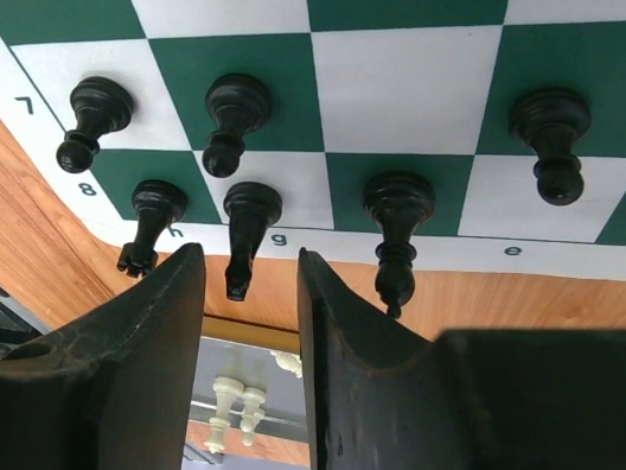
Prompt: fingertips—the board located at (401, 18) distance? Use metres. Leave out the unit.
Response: 0.08

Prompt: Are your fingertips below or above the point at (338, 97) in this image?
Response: below

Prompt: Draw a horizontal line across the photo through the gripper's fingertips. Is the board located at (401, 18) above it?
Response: yes

